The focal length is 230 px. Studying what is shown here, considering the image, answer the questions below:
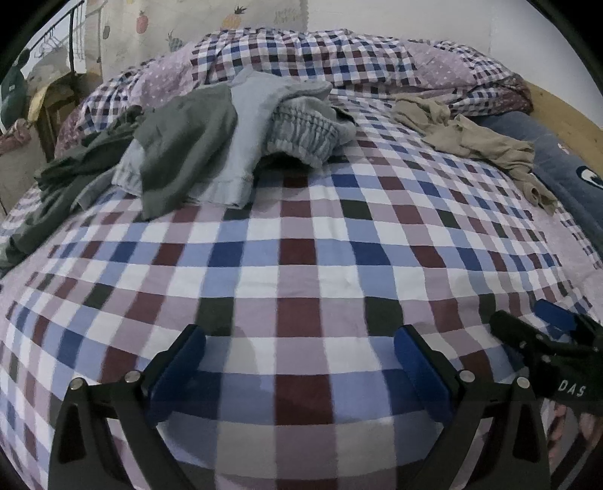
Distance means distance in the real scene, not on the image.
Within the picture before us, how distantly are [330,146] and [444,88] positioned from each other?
2.120 feet

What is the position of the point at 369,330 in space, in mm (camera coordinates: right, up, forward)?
(38, -36, 113)

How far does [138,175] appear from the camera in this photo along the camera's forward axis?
0.21m

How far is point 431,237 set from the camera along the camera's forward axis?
16.3 cm

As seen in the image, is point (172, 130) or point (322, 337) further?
point (172, 130)

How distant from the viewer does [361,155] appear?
0.24m

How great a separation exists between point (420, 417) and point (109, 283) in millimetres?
210

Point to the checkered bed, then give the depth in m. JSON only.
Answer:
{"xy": [302, 264], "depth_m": 0.143}

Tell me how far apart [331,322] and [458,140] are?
0.41m

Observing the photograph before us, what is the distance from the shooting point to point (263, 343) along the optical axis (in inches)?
4.27

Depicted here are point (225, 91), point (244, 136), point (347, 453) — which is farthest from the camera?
point (225, 91)

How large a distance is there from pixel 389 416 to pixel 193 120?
0.913 feet

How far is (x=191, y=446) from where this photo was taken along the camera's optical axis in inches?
2.67

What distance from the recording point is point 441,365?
70mm

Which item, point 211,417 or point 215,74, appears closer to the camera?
point 211,417

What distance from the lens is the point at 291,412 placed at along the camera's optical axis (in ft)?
0.27

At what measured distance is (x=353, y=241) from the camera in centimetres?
15.6

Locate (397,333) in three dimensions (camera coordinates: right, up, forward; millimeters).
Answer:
(49, -35, 102)
